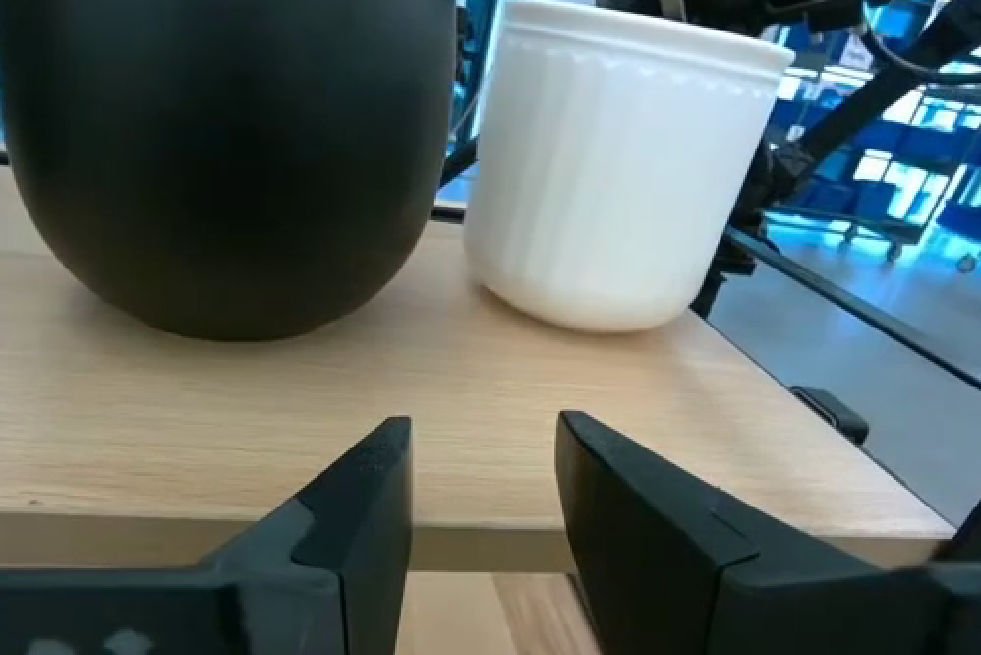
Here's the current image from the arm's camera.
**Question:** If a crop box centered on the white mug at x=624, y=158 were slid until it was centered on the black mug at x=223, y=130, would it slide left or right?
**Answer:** Left

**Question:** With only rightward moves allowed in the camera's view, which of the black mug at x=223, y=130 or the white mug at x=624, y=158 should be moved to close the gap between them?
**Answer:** The black mug

